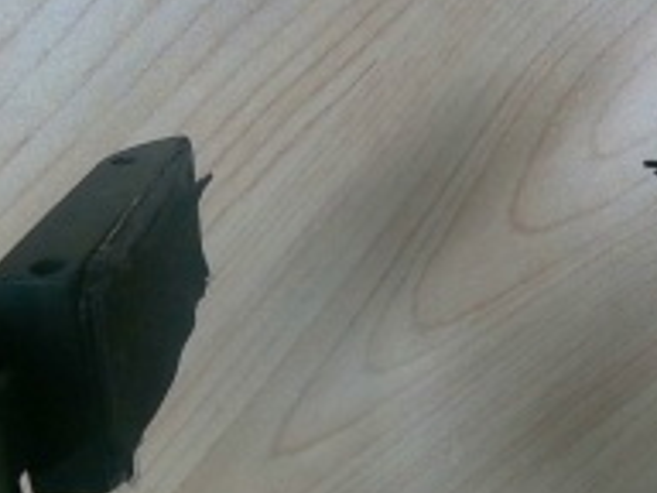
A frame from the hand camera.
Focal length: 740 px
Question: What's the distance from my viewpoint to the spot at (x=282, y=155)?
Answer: 6.1 inches

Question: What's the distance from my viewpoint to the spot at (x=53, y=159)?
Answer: 6.3 inches

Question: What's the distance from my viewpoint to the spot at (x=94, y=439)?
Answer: 3.1 inches

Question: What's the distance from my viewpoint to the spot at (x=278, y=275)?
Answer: 6.4 inches

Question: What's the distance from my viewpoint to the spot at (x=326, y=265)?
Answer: 6.3 inches

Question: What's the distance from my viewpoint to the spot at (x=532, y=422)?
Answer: 6.6 inches

